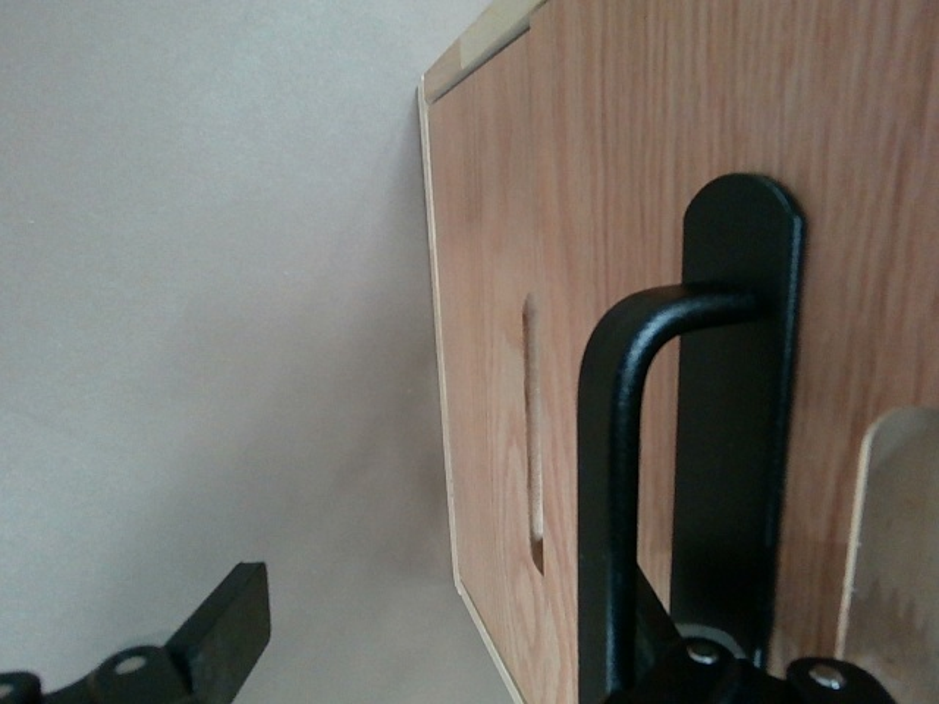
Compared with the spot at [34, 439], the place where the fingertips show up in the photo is lower.
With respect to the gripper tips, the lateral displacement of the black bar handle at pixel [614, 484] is 1.4 in to the right.
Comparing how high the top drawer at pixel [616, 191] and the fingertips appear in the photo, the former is higher.
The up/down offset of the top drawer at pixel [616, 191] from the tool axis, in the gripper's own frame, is 3.9 in up.
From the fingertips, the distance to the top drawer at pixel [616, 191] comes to 4.4 in.
